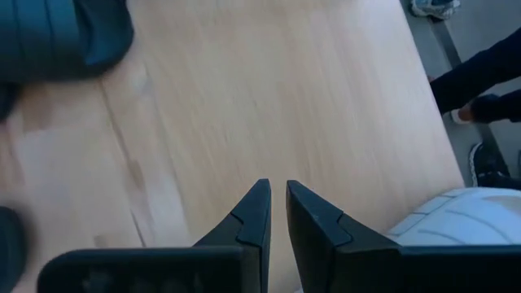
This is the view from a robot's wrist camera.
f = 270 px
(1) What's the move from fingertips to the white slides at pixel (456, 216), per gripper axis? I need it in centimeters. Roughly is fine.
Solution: 11 to the right; 4 down; 4 forward
